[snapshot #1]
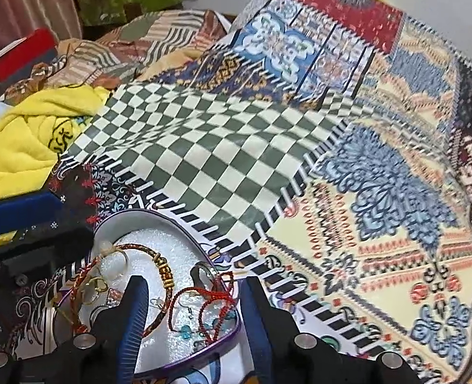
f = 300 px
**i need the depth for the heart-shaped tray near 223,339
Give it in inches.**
5.2 inches

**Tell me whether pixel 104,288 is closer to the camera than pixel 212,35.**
yes

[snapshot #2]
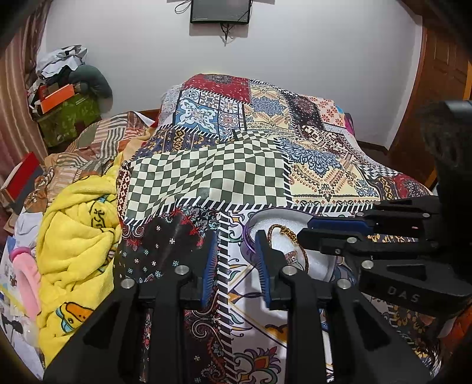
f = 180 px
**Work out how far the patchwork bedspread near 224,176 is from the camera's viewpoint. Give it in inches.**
8.7 inches

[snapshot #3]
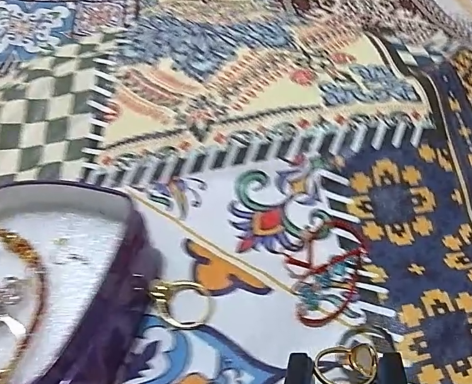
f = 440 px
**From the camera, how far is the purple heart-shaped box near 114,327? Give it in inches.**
5.4 inches

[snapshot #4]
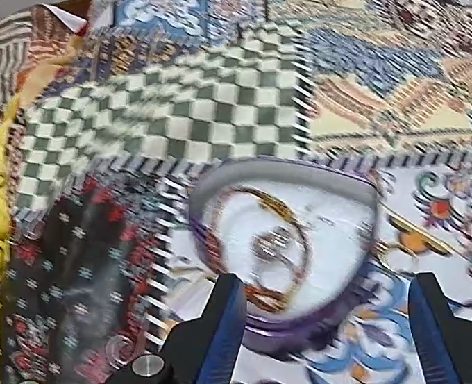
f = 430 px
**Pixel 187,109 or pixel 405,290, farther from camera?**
pixel 187,109

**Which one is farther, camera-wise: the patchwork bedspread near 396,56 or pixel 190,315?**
the patchwork bedspread near 396,56

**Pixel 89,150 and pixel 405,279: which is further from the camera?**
pixel 89,150

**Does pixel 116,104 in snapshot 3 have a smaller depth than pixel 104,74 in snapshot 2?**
yes

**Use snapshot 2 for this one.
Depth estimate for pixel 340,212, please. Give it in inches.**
8.9 inches

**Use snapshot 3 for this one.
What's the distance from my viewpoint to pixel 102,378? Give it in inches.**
5.3 inches

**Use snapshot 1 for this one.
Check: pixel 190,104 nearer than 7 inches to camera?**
no

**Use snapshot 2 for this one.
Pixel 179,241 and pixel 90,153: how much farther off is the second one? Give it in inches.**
16.3 inches

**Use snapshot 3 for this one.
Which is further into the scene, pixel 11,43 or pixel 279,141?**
pixel 11,43

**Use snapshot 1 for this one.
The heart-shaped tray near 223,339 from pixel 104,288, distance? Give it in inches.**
2.8 inches

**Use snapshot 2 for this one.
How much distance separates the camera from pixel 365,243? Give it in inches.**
3.6 inches

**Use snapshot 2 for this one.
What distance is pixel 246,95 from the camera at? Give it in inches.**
23.5 inches

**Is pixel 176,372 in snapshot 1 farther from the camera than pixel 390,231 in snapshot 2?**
yes

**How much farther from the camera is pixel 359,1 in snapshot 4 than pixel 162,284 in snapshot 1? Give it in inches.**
16.1 inches

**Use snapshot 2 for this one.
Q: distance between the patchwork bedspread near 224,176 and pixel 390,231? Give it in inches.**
7.4 inches

